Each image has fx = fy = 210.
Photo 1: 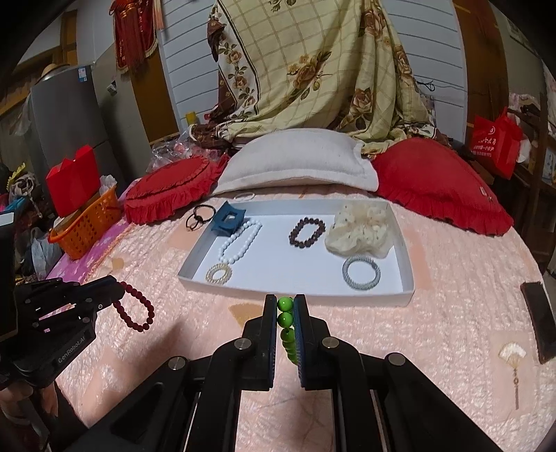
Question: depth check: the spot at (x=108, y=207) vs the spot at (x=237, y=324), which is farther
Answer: spot at (x=108, y=207)

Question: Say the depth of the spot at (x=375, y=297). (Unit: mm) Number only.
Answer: 235

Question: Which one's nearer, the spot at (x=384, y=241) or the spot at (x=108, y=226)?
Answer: spot at (x=384, y=241)

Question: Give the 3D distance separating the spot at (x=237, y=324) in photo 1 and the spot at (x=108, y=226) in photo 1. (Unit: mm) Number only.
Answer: 663

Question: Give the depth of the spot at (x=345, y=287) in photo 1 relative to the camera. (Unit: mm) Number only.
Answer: 283

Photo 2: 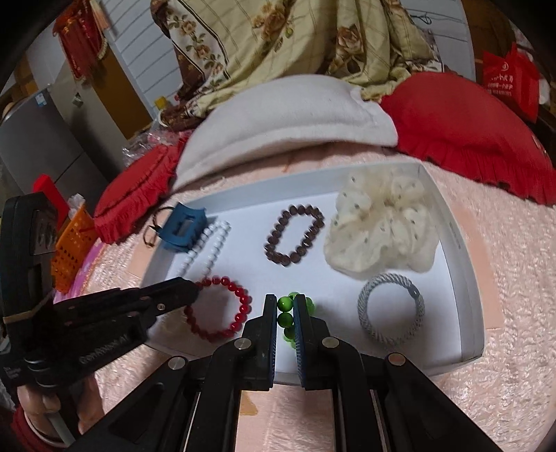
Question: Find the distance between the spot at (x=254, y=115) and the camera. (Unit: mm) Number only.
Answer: 292

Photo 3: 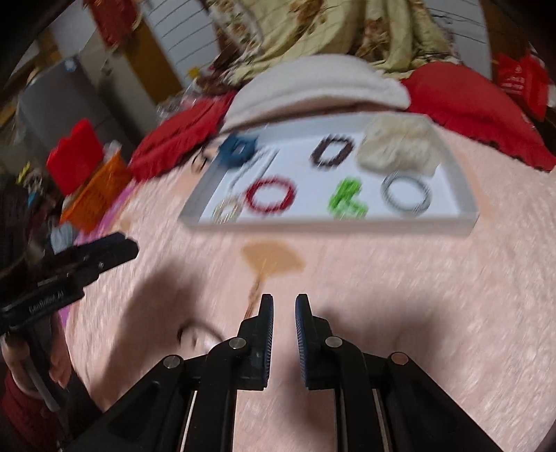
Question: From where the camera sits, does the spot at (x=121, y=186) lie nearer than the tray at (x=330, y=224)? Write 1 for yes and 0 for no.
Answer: 0

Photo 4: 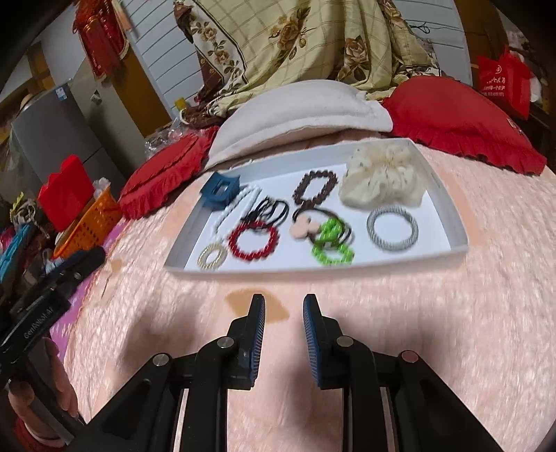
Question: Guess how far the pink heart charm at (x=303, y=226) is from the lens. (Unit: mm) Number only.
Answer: 245

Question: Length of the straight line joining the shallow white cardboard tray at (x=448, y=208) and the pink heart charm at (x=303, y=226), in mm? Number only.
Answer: 167

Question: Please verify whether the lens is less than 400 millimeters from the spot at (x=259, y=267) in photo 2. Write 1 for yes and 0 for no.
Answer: 1

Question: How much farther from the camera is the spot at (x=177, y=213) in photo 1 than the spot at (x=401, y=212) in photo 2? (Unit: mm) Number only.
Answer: 356

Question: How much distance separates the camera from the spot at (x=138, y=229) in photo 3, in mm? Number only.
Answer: 353

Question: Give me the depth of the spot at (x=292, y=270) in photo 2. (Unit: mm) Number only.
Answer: 206

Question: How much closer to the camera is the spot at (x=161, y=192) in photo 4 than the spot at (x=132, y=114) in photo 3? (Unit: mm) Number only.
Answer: 788

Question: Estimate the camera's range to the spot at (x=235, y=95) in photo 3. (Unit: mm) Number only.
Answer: 423

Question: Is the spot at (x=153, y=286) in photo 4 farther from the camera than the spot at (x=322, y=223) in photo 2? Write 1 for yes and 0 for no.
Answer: 1

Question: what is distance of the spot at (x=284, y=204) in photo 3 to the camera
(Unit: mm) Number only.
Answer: 246

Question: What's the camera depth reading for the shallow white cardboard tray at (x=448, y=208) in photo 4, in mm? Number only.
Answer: 170

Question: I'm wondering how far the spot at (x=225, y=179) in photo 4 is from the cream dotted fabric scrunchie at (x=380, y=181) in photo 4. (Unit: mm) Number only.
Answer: 251

